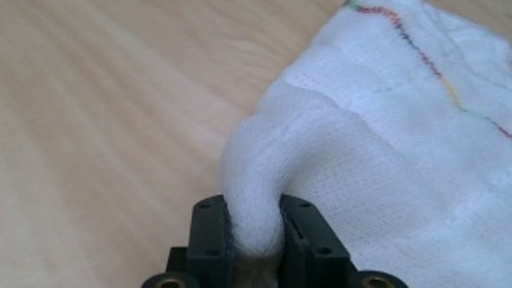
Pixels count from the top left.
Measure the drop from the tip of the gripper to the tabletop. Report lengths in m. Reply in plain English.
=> I'd estimate 0.017 m.
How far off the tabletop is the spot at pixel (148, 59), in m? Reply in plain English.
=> Its height is 0.000 m.
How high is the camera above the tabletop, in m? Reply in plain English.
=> It's 0.120 m up.
